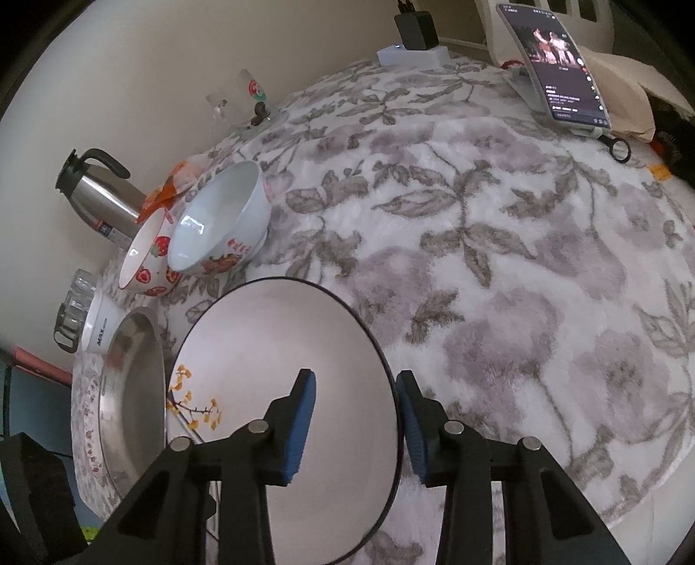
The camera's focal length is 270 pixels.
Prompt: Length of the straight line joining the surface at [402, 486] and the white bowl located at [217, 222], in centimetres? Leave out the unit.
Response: 26.8

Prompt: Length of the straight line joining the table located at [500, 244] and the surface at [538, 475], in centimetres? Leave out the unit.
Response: 12.9

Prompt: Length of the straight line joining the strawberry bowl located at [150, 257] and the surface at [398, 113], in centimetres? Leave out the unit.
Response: 30.3

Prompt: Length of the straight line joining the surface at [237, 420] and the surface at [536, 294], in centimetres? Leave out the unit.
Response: 20.7

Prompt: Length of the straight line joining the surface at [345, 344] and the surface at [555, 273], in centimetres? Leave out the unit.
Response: 12.6

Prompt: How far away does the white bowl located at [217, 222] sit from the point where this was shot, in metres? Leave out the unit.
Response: 0.234

